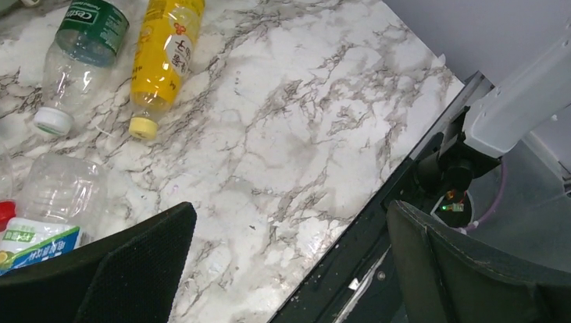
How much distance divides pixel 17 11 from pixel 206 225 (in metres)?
0.36

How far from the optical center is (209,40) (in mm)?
518

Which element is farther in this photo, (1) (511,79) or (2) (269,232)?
(2) (269,232)

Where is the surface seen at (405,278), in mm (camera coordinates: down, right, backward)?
(44, 45, -123)

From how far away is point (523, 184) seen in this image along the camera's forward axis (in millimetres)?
613

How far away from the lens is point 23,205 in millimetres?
318

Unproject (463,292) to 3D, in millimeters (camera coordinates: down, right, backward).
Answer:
(32, 43, -79)

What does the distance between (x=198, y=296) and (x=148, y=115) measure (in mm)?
222

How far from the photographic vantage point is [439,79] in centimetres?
64.9

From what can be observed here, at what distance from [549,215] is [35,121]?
31.81 inches

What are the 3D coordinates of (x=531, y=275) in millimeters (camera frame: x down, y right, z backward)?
(23, 51, -66)

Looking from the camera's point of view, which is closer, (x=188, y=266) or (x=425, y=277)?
(x=425, y=277)

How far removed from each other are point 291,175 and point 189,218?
33.5 cm

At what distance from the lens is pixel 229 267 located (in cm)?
40.8

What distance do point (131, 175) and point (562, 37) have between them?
18.42 inches

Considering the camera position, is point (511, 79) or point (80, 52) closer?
point (511, 79)

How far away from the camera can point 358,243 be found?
0.47 m

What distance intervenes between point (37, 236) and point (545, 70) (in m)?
0.48

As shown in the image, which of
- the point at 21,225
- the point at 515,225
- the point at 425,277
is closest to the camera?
the point at 425,277

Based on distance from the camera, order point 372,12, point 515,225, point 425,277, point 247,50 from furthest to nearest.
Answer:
point 372,12
point 515,225
point 247,50
point 425,277

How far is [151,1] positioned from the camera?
446 mm

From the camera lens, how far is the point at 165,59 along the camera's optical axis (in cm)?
41.8

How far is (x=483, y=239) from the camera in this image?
0.53 meters
